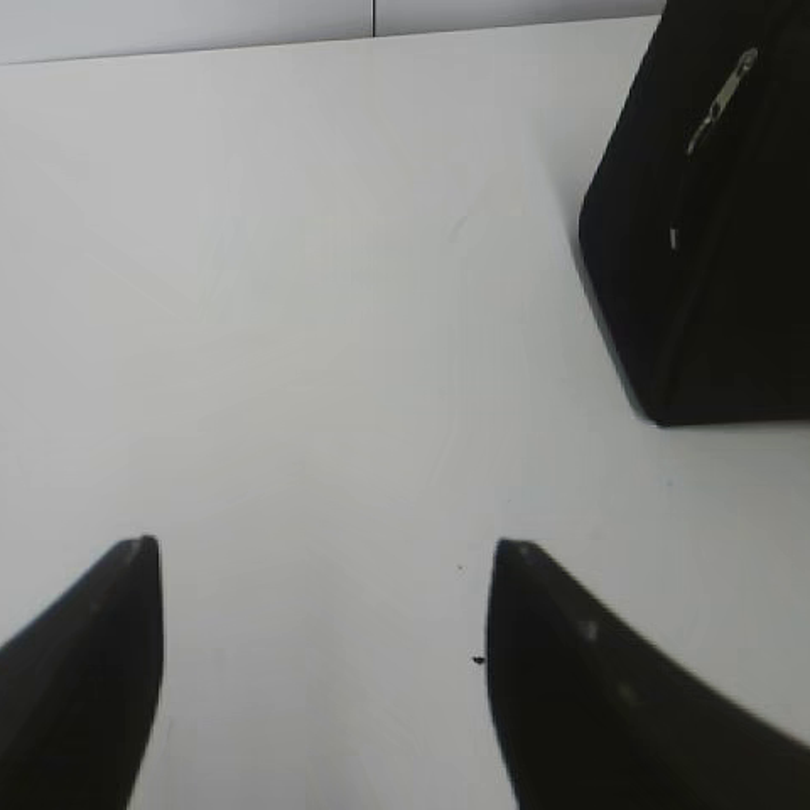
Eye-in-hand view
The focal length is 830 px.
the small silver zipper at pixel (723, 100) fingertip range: 27 cm
